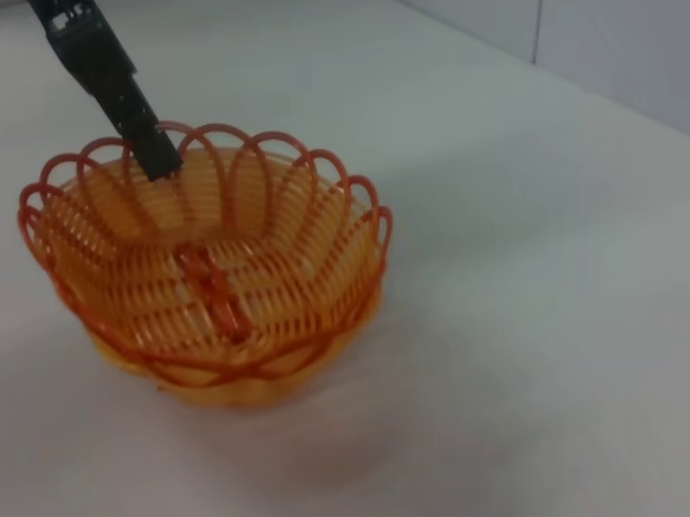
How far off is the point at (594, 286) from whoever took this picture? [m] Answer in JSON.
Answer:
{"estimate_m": 0.435}
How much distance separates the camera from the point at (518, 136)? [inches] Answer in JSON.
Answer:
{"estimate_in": 22.5}
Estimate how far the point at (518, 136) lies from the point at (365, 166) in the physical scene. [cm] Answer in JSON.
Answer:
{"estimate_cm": 10.9}
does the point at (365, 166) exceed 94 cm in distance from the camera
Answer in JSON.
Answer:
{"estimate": false}
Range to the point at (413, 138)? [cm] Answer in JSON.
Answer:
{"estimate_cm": 57.5}
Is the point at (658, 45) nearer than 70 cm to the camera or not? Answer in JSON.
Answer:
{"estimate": true}
